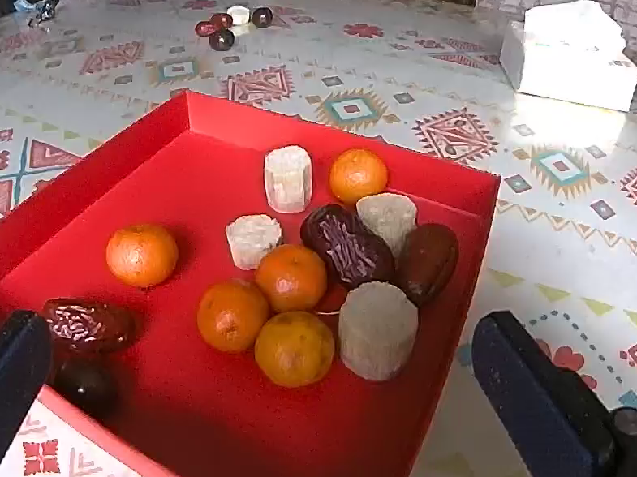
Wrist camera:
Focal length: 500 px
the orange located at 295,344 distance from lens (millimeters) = 187
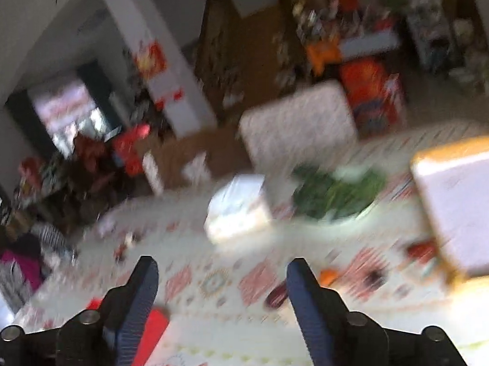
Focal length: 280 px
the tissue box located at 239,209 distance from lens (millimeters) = 574
